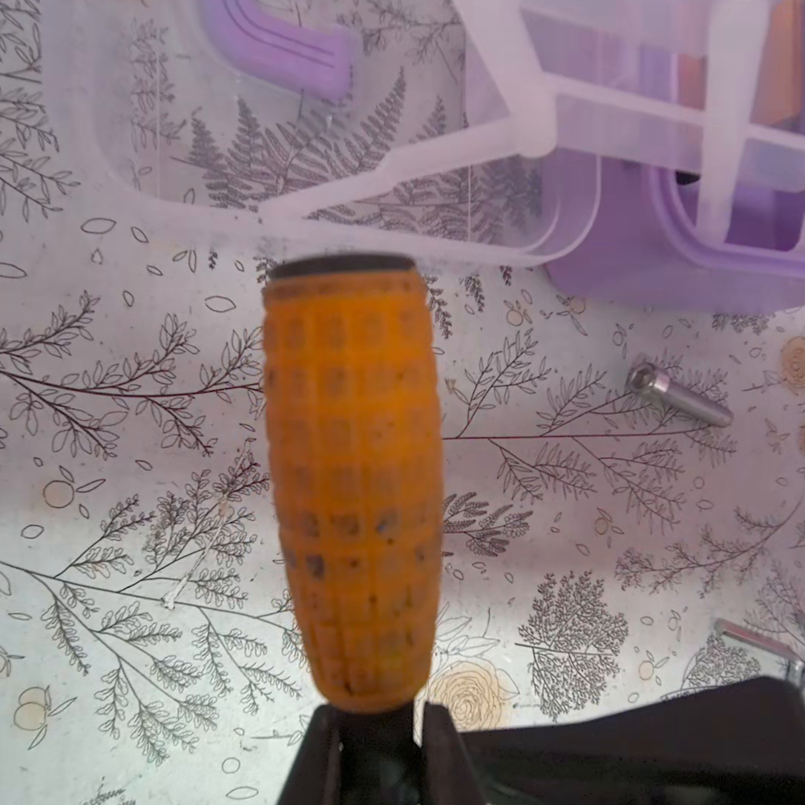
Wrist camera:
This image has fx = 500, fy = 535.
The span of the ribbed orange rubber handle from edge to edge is 2.4 centimetres.
